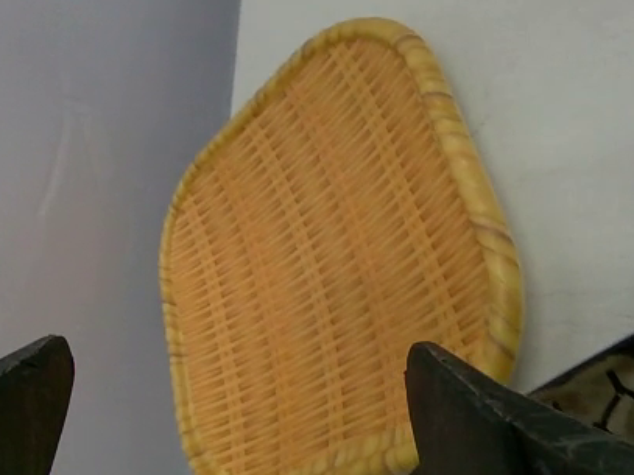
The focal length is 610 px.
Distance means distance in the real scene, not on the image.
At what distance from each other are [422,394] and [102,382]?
0.892ft

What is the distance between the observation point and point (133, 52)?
0.40 m

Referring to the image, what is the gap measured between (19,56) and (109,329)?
0.550 ft

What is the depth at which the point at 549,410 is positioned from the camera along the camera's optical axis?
99 millimetres

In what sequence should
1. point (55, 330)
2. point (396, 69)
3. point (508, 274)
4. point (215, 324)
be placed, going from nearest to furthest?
point (508, 274)
point (396, 69)
point (215, 324)
point (55, 330)

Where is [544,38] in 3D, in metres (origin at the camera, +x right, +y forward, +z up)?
(0.083, 0.237, 0.072)

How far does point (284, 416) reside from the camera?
10.39 inches

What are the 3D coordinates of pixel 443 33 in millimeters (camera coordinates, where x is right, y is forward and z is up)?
(53, 273, 86)

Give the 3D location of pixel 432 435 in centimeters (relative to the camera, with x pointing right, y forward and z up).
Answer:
(2.4, 12.7, -4.1)

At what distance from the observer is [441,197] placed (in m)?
0.23

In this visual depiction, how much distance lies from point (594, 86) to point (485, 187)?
4.9cm

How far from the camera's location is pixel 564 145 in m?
0.22

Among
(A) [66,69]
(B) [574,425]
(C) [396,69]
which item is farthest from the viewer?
(A) [66,69]

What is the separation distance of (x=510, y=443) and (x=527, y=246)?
0.481 feet

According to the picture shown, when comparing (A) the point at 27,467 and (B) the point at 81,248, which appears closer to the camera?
(A) the point at 27,467

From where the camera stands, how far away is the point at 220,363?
30.3 centimetres

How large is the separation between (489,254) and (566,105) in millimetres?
63

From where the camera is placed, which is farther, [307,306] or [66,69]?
[66,69]

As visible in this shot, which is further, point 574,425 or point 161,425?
point 161,425

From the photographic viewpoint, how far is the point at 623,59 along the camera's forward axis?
0.21 metres

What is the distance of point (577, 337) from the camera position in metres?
0.20

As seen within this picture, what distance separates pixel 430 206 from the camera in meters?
0.23

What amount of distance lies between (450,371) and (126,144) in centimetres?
31.8
